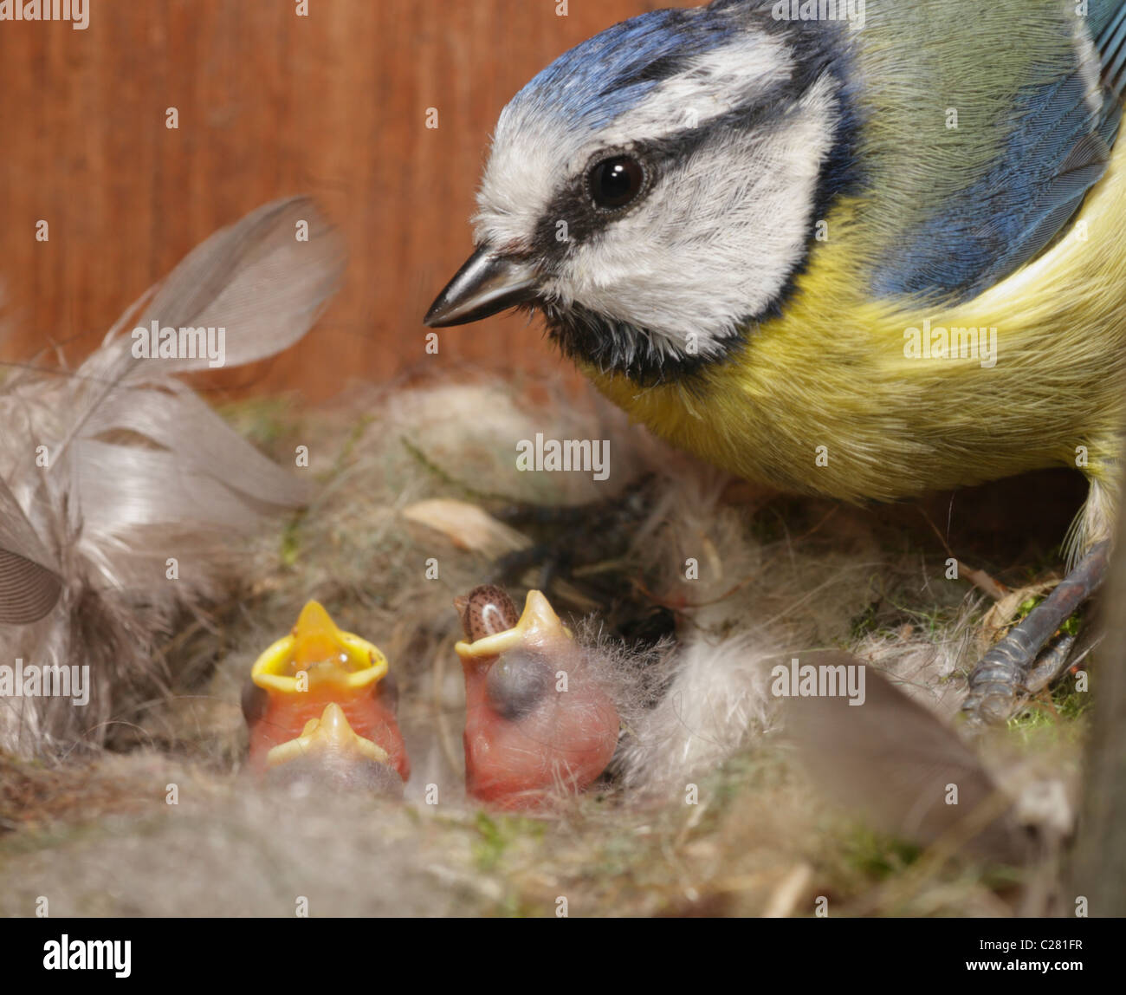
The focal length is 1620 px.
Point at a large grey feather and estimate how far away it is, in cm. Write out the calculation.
Pixel: (902, 768)
Endpoints: (796, 698), (1025, 853)
Size in pixels = sqrt((1025 - 796)^2 + (853 - 698)^2) = 277 px
True size: about 1.9 cm
Distance = focal length * true size / size in pixels = 1620 * 1.9 / 277 = 11.1 cm
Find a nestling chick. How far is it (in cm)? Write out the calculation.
Pixel: (528, 703)
Endpoints: (499, 588), (551, 796)
Size in pixels = sqrt((551 - 499)^2 + (796 - 588)^2) = 214 px
True size: about 1.8 cm
Distance = focal length * true size / size in pixels = 1620 * 1.8 / 214 = 13.6 cm
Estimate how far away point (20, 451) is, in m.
0.159
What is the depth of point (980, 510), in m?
0.162
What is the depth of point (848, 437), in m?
0.141
